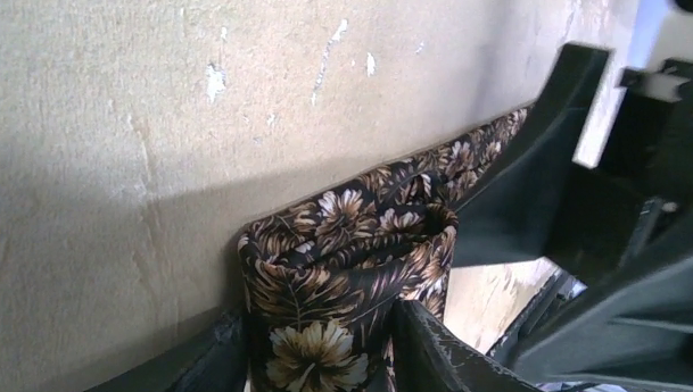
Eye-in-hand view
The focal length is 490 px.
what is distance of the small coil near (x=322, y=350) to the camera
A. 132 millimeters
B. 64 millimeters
A.
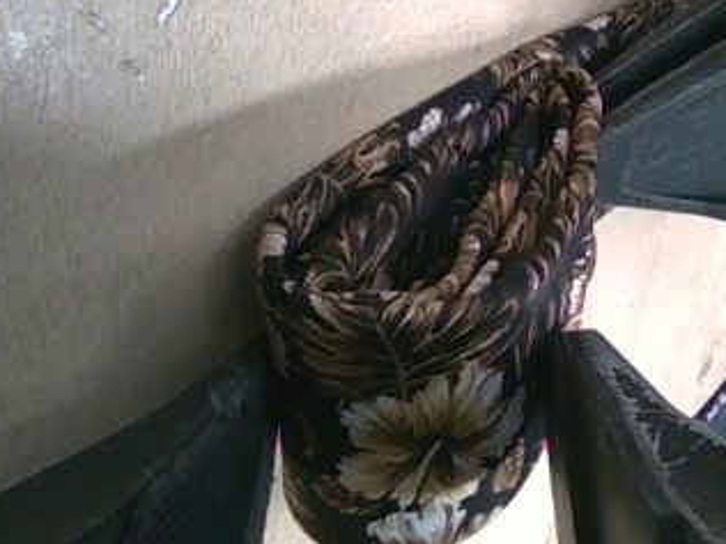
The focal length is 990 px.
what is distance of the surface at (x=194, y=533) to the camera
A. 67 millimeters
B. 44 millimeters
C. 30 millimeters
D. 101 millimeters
D.
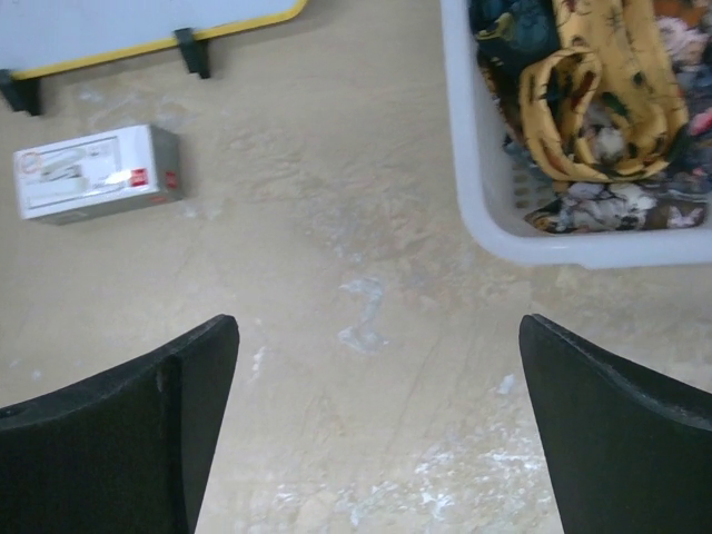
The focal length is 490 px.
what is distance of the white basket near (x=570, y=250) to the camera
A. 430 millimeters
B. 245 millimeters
B.
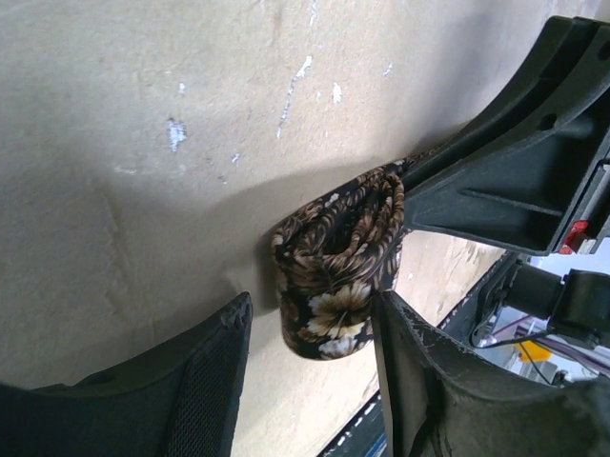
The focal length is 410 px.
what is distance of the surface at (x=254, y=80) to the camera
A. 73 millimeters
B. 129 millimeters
B.
